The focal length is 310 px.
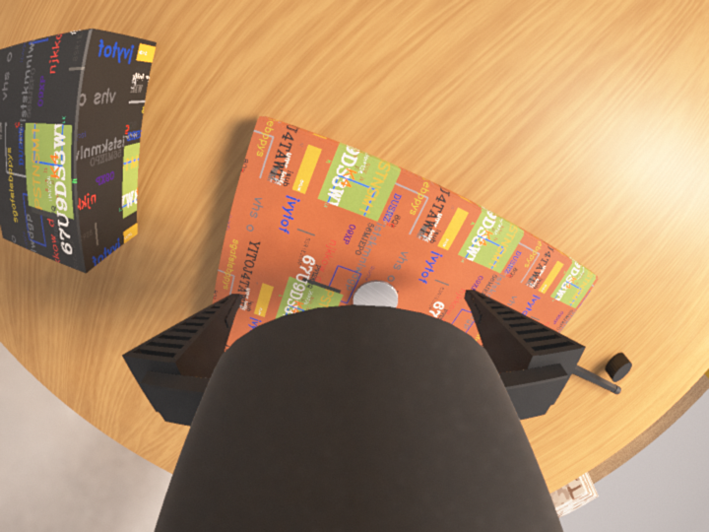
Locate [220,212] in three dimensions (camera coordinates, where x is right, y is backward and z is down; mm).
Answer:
(-61, -129, -24)

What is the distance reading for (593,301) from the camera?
0.516 ft

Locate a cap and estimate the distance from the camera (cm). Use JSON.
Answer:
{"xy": [618, 366], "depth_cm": 17.5}

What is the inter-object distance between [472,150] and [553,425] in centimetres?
26.7

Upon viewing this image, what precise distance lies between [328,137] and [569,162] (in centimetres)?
11.4

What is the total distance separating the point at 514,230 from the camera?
125mm

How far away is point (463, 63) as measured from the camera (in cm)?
10.1

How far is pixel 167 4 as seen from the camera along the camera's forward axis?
0.270ft

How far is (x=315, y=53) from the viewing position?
100 millimetres

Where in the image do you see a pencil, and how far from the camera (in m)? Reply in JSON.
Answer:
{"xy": [596, 379], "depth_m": 0.185}

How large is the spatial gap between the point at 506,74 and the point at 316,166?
0.294ft

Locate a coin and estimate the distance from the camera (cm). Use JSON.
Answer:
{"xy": [375, 294], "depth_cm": 13.7}

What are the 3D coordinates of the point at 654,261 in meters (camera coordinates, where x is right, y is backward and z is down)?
(0.209, -0.144, -0.003)

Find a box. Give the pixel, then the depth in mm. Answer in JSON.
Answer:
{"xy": [72, 143], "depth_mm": 70}

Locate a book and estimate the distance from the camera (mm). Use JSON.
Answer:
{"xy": [375, 229], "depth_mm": 125}

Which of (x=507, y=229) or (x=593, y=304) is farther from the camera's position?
(x=593, y=304)

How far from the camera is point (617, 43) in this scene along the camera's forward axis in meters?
0.09

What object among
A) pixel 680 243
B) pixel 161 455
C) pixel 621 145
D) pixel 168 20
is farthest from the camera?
pixel 161 455

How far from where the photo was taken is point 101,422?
9.00 inches

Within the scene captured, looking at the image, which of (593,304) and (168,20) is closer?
(168,20)

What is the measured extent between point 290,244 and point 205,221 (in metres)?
0.04

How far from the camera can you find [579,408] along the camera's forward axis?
21.6 centimetres
